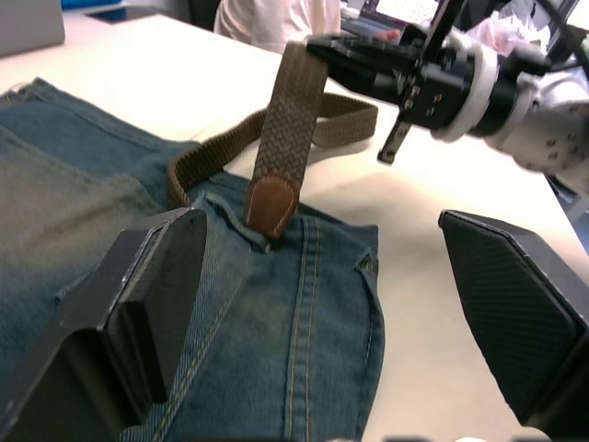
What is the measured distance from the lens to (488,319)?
0.078 metres

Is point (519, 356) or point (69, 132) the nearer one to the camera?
point (519, 356)

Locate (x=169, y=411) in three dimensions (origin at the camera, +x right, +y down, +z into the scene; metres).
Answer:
(-0.049, 0.075, 0.142)

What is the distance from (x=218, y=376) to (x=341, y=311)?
0.082 metres

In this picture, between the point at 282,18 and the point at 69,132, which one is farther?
the point at 282,18

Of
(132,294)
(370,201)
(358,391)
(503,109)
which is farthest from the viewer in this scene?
(370,201)

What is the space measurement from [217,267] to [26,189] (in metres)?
0.145

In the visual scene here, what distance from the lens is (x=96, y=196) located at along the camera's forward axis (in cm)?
24.1

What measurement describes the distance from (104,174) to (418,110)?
228 mm

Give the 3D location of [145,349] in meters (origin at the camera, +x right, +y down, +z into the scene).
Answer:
(-0.026, 0.023, 0.064)

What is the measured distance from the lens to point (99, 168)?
0.271m

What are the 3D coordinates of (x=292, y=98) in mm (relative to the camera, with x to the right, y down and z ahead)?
(-1, -84, 248)

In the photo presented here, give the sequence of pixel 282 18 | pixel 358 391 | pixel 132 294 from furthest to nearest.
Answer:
pixel 282 18 → pixel 358 391 → pixel 132 294

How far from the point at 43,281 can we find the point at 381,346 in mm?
178

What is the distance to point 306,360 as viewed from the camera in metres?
0.179

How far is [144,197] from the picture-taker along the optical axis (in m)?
0.250

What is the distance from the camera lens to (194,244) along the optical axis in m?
0.090

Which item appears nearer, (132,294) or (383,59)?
(132,294)

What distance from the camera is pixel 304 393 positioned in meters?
0.166

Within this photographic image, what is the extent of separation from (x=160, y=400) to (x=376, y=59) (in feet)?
0.781

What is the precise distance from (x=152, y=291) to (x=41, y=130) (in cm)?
30.7

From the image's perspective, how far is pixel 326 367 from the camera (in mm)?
180

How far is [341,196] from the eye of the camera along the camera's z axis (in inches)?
12.84
